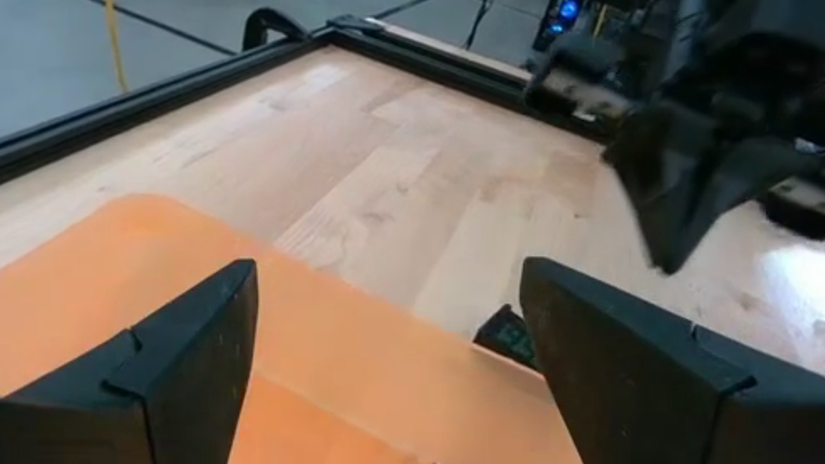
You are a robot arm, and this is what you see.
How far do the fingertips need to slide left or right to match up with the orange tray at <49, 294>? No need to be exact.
6 inches to the left
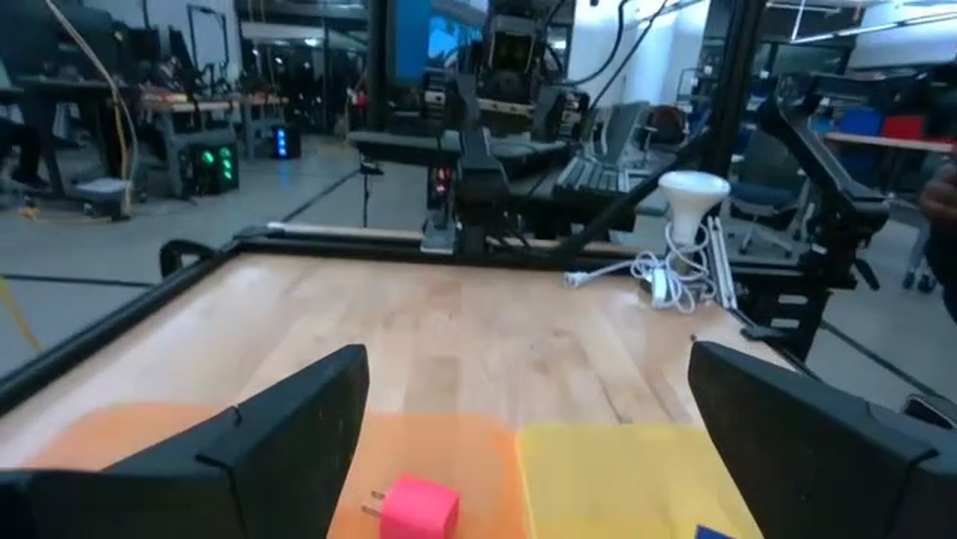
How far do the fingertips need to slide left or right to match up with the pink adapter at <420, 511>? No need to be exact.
2 inches to the left
